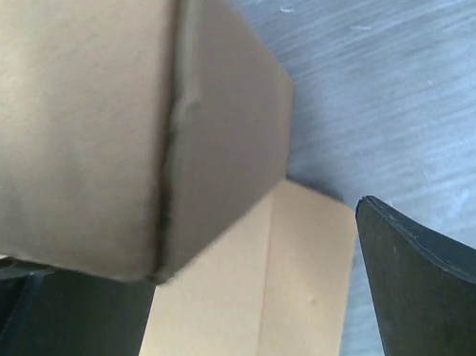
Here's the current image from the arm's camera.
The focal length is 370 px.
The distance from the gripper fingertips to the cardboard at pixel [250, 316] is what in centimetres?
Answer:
14.7 cm
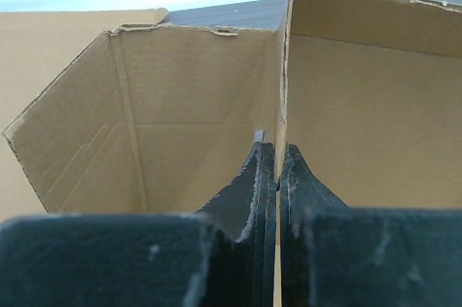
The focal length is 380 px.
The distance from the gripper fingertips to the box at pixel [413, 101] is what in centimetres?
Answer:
9.5 cm
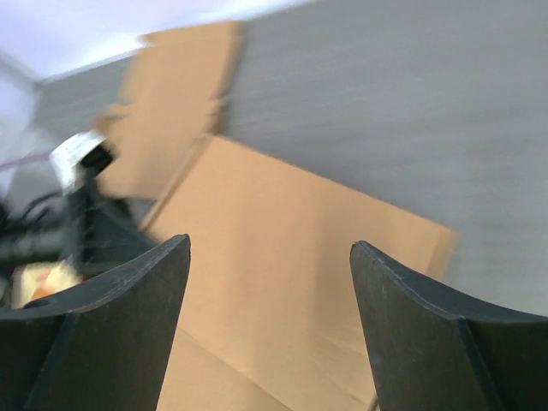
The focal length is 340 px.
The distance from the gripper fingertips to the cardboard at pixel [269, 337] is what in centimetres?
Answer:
14.8 cm
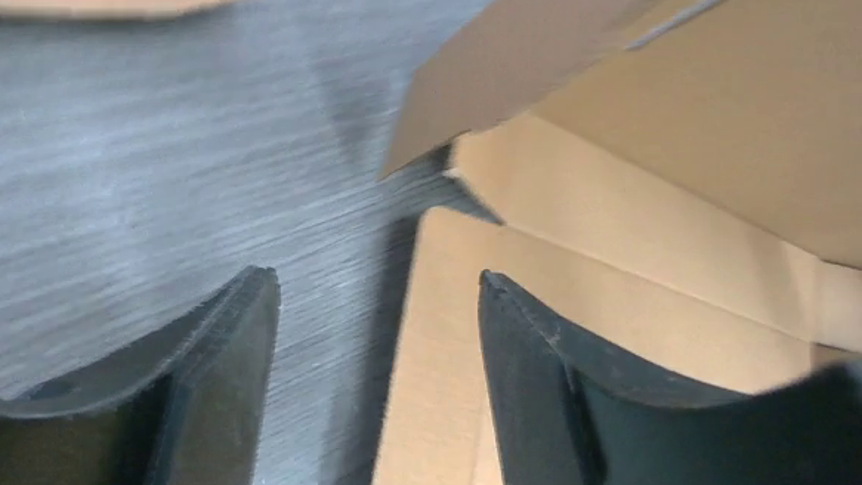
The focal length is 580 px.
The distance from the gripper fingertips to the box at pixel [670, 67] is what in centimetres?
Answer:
16.1 cm
